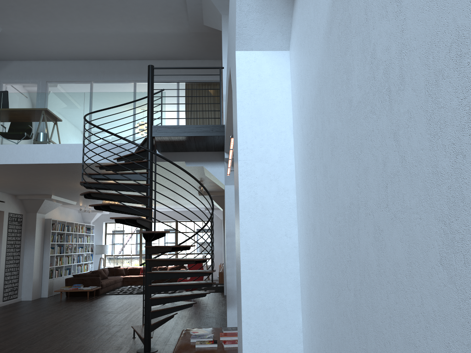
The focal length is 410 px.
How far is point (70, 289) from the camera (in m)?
12.069
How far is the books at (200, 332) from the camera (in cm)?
481.7
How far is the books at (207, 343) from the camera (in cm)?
424.6
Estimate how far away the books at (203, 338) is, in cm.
450.5
